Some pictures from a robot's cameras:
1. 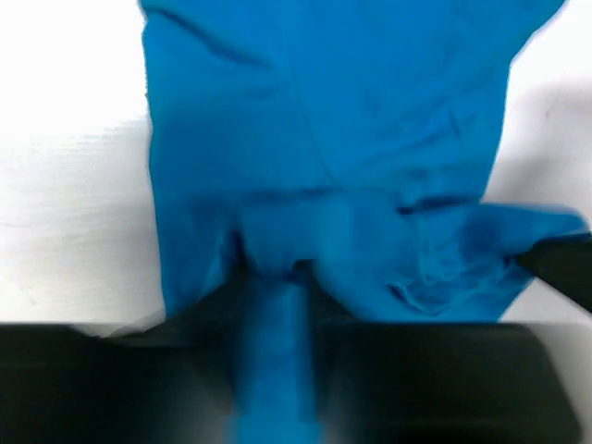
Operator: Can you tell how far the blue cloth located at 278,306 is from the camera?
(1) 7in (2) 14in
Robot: (1)
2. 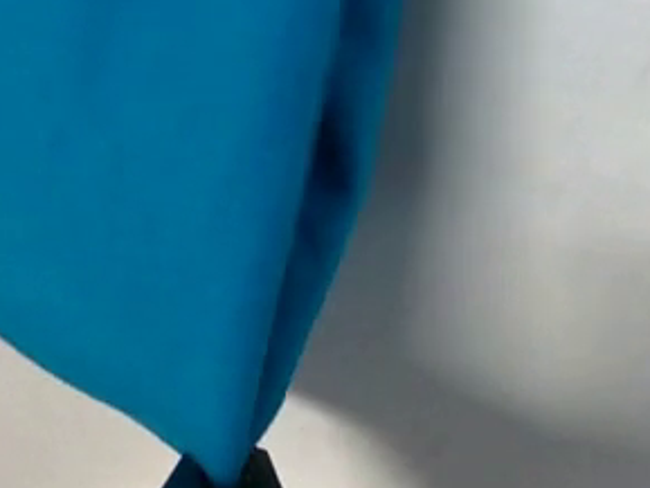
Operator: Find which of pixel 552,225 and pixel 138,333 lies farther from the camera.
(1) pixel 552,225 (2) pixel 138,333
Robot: (2)
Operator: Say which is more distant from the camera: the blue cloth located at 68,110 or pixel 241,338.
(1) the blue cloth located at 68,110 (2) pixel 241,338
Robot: (1)
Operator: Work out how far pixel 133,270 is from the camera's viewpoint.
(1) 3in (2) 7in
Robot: (2)
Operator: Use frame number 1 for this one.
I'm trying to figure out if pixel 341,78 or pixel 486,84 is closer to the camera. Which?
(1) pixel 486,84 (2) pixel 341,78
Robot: (2)
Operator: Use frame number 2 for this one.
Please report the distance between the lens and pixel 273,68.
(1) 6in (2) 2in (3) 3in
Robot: (1)
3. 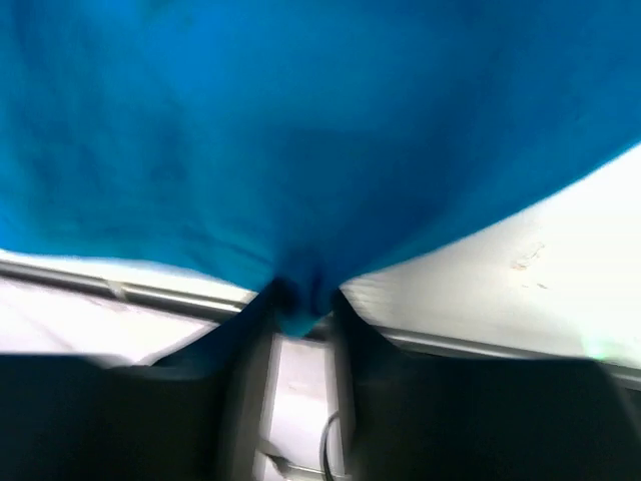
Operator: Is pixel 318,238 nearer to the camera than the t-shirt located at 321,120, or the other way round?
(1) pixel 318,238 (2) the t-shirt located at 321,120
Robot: (2)
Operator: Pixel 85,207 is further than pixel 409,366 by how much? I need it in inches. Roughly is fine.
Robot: 4in
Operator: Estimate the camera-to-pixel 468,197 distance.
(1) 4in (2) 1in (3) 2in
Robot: (1)
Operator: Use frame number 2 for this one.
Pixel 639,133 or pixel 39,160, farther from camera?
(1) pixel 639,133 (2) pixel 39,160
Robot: (2)
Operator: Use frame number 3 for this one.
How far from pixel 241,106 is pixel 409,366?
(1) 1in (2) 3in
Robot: (2)
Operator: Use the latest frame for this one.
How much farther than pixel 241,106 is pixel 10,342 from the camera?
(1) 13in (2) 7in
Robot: (2)
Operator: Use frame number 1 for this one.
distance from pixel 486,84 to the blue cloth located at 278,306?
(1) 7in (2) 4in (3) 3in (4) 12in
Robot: (1)
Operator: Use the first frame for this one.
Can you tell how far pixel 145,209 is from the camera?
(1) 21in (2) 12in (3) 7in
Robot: (3)
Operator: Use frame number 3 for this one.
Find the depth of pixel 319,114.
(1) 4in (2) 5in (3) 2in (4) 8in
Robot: (1)
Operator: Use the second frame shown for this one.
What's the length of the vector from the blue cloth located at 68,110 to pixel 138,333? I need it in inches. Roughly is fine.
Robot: 2in
